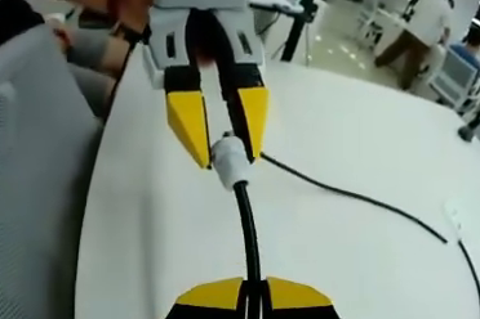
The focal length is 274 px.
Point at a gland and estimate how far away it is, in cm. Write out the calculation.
Pixel: (230, 170)
Endpoints: (215, 171), (245, 153)
Span in pixels = sqrt((245 - 215)^2 + (171 - 153)^2) = 35 px
True span: about 2.0 cm
Distance from the camera = focal length * true span / span in pixels = 274 * 2.0 / 35 = 15.7 cm
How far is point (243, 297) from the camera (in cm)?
9.0
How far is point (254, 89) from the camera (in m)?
0.189
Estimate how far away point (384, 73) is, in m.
3.658
